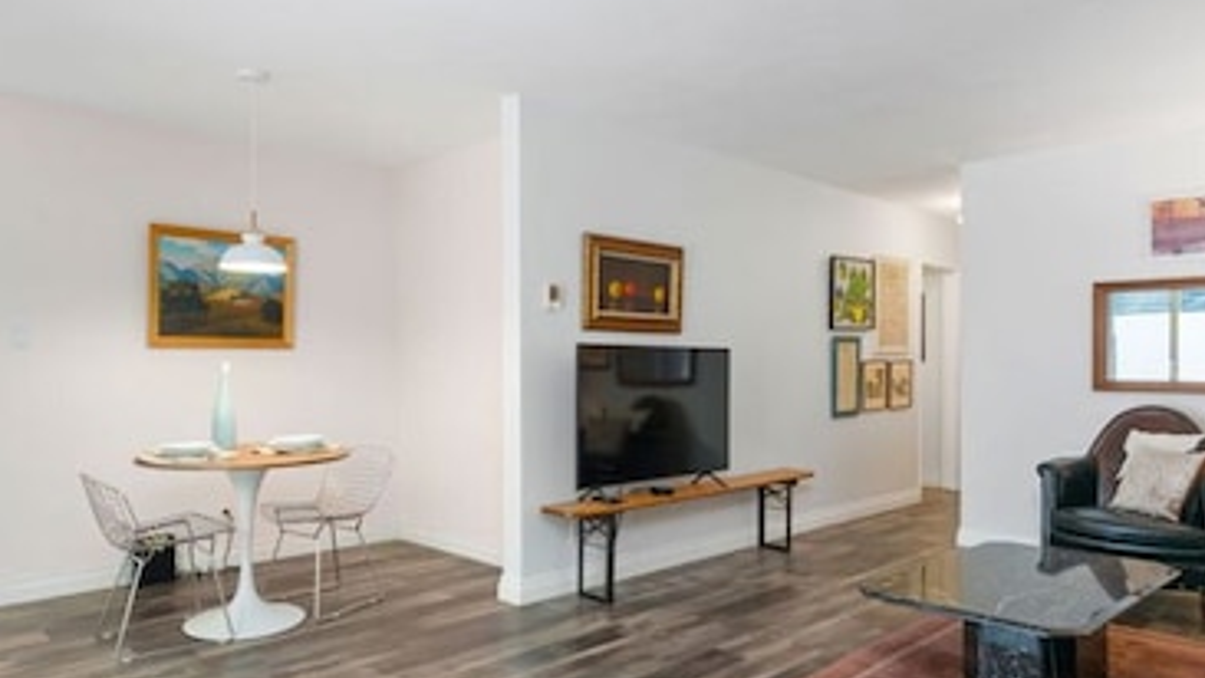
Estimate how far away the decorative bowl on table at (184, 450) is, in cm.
389.8
